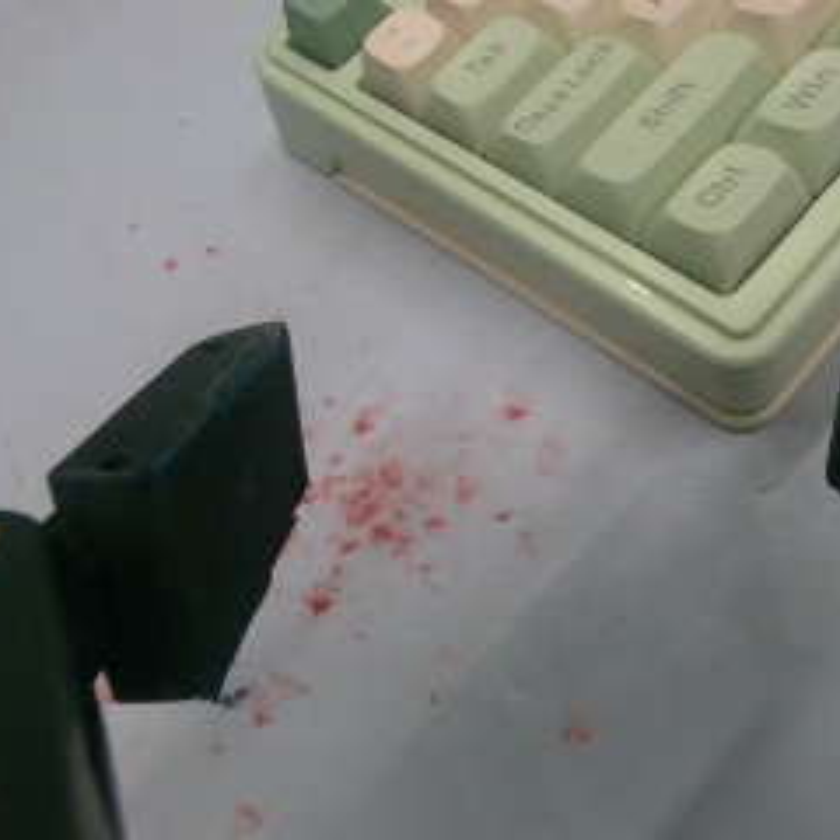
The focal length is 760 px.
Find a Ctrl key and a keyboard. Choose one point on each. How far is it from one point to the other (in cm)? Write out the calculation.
Ctrl key: pixel (743, 201), depth ~ 11.6 cm
Keyboard: pixel (691, 162), depth ~ 12.6 cm
Difference in the image plane ~ 1.1 cm
Depth difference = 12.6 - 11.6 = 1.0 cm
Total distance = sqrt(difference in the image plane**2 + depth difference**2) = sqrt(1.1**2 + 1.0**2) = 1.5 cm
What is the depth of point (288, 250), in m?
0.185
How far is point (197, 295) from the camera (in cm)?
18.7
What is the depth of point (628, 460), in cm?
13.4
